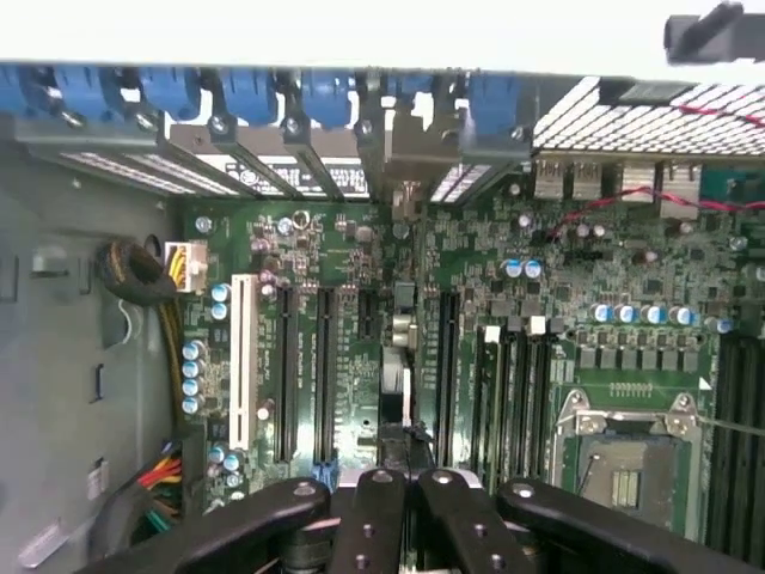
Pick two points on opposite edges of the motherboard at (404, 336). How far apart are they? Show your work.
True span ≈ 27.3 cm
Edges: (186, 322), (719, 357)
Span in the image = √((719 − 186)² + (357 − 322)²) = 534 px
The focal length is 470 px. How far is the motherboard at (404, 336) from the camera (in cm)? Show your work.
Distance from the camera = focal length × true span ÷ span in the image = 470 × 27.3 ÷ 534 = 24.0 cm
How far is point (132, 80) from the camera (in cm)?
12.2
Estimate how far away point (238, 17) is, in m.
0.086
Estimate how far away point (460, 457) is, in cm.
24.2
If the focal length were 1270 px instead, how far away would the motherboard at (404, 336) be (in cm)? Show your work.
Distance from the camera = focal length × true span ÷ span in the image = 1270 × 27.3 ÷ 534 = 64.9 cm
